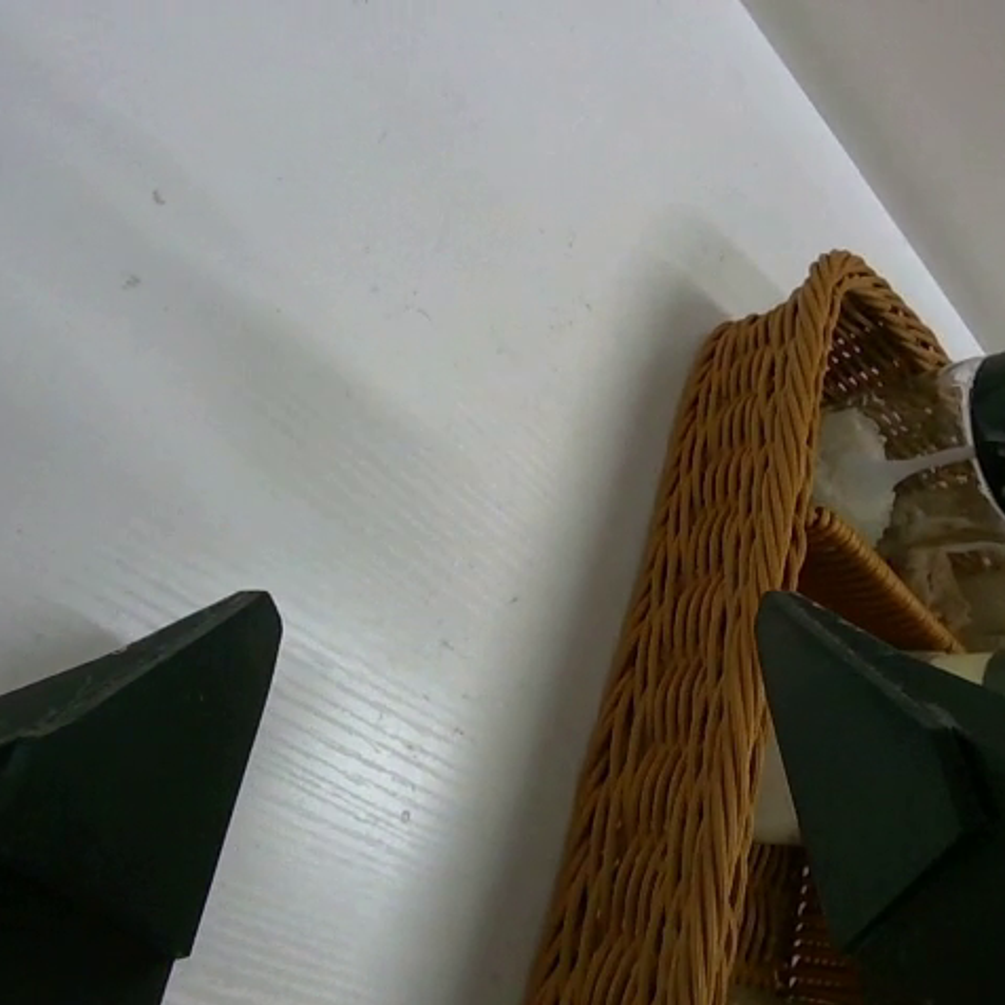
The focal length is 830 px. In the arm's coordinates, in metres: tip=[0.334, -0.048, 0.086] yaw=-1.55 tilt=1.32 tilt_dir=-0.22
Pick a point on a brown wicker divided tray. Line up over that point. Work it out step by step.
Brown wicker divided tray: pixel (670, 913)
Where the gripper would land: (321, 661)
Gap right in the image: about 0.070 m
Gap up in the image: about -0.057 m
Image right, in the arm's axes = (cos(yaw), sin(yaw)) = (cos(-1.55), sin(-1.55)) = (0.021, -1.000)
Image up, in the arm's axes = (-sin(yaw), cos(yaw)) = (1.000, 0.021)
Move = gap right * image right + gap up * image up = 0.070 * (0.021, -1.000) + (-0.057) * (1.000, 0.021) = (-0.056, -0.071) m
Goal = tip + move = (0.334, -0.048) + (-0.056, -0.071) = (0.278, -0.119) m
Length of the move = sqrt((-0.056)^2 + (-0.071)^2) = 0.090 m
Lined up to begin with (within 0.02 m)? 0.090 >= 0.02, so no
